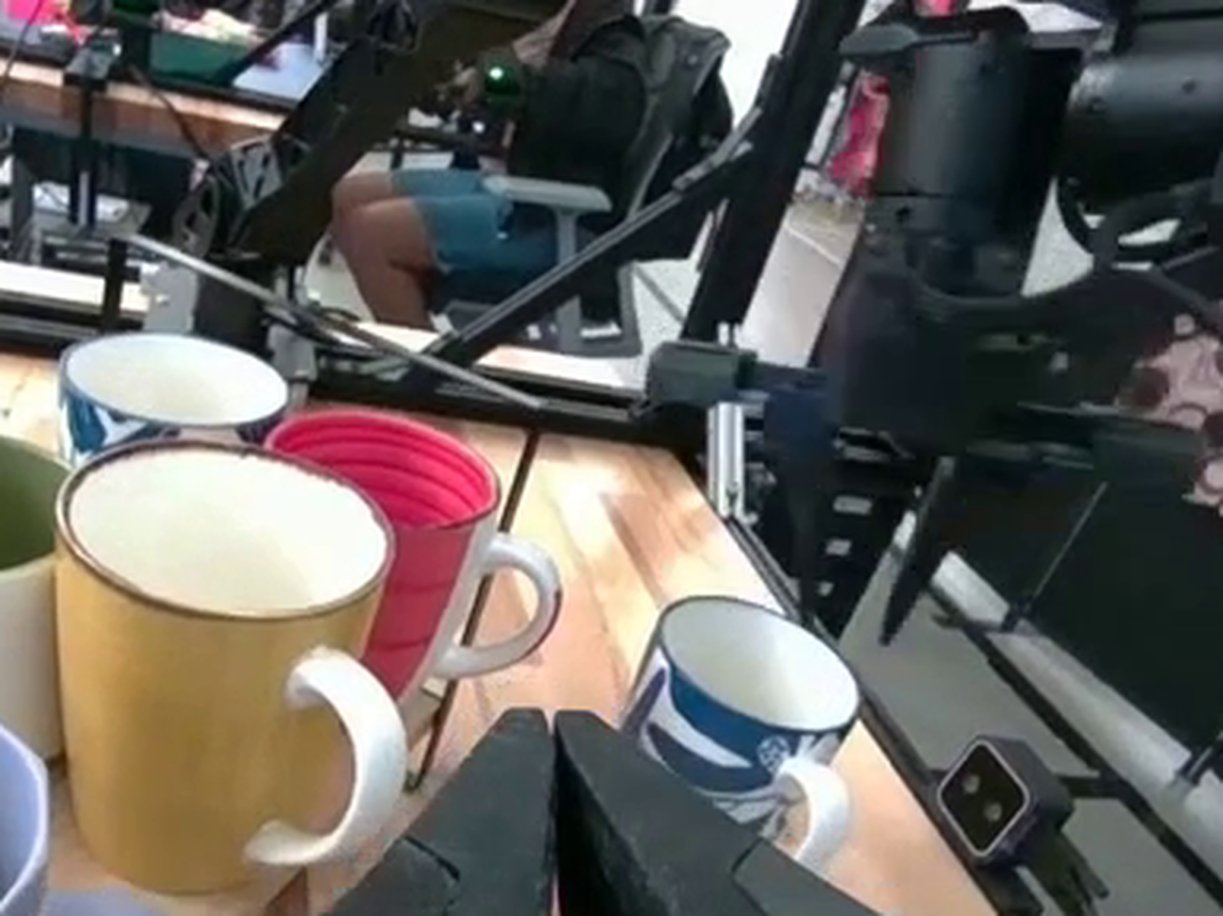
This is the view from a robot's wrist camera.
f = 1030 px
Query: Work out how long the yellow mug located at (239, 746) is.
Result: Around 136 mm.
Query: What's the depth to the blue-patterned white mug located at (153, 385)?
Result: Around 388 mm.
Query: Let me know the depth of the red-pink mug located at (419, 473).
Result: Around 391 mm.
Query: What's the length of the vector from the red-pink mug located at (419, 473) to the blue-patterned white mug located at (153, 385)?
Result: Around 106 mm.
